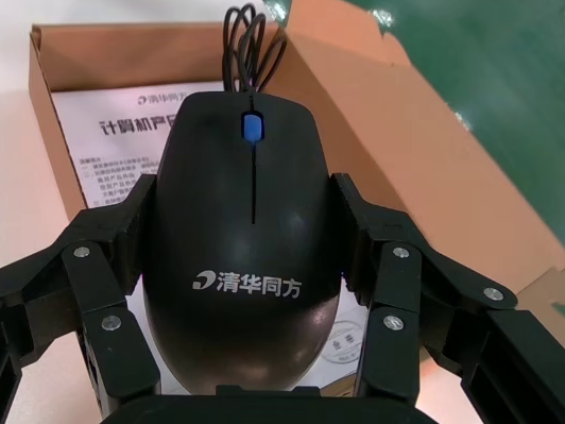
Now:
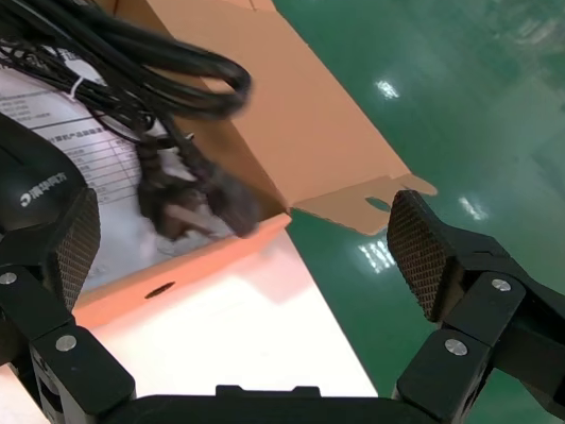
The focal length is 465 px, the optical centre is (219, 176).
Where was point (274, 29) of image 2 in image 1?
[411, 85]
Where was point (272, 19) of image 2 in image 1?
[407, 73]
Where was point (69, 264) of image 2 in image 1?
on the gripper
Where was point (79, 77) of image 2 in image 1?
hidden
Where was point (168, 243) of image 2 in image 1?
hidden
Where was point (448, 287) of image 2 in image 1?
on the gripper
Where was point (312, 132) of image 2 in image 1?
[473, 211]
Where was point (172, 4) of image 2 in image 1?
[326, 64]
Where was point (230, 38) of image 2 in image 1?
[381, 101]
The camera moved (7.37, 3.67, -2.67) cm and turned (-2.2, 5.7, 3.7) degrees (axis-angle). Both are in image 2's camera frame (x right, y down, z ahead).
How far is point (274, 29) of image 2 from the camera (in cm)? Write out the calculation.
Same point in image 1: (411, 85)
Lens distortion: small
With the camera's turn undone = (411, 85) rotated by (2.2, -5.7, -3.7) degrees = (354, 59)
Disparity in x = 354 - 274 = 80 px
Pixels from centre = 354 - 219 = 135 px
Depth = (focal length * move right - pixels from centre * move ahead) / disparity = (465 * 7.37 - 135 * (-2.67)) / 80 = (3427.05 - (-360.45)) / 80 = 3787.5 / 80 = 47.3 cm
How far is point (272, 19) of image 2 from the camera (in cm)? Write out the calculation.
Same point in image 1: (407, 73)
Lens distortion: small
With the camera's turn undone = (407, 73) rotated by (2.2, -5.7, -3.7) degrees = (349, 48)
Disparity in x = 349 - 272 = 77 px
Pixels from centre = 349 - 219 = 130 px
Depth = (focal length * move right - pixels from centre * move ahead) / disparity = (465 * 7.37 - 130 * (-2.67)) / 77 = (3427.05 - (-347.1)) / 77 = 3774.15 / 77 = 49.0 cm
